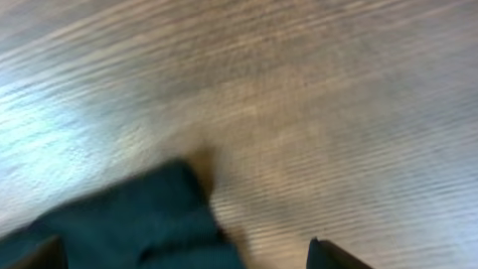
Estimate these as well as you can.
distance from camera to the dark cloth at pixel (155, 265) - 14.9 cm
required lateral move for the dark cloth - Left
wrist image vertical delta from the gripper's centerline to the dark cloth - Down 4.5 cm
